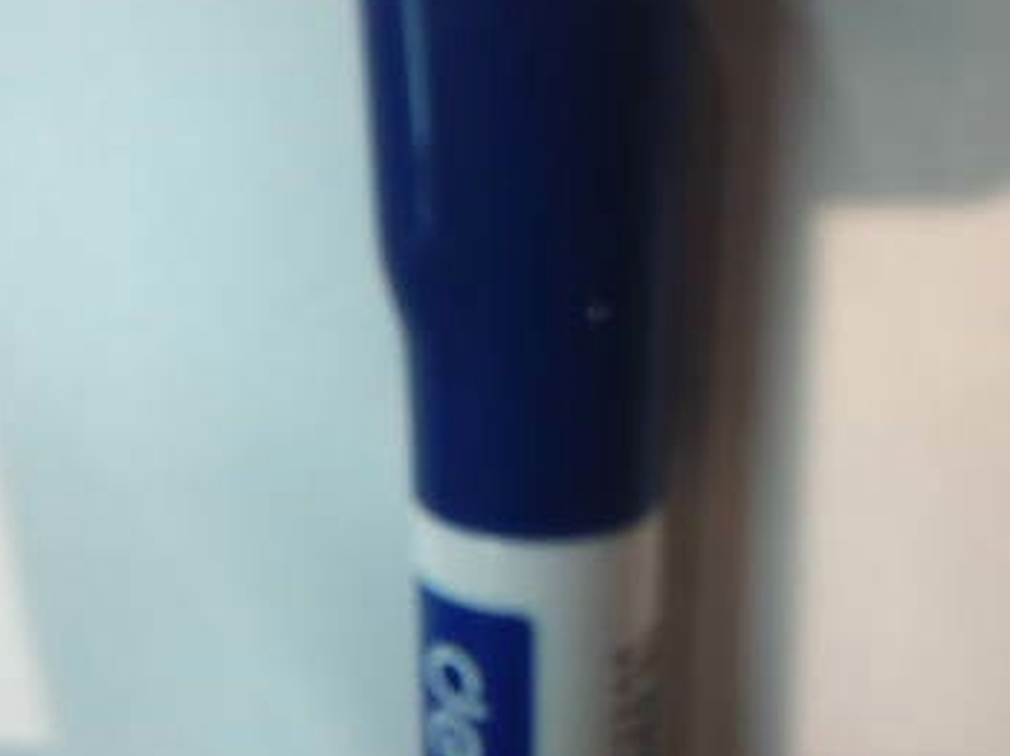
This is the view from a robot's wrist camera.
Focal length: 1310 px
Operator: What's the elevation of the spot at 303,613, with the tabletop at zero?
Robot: roughly 0 millimetres
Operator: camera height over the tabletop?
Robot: roughly 78 millimetres
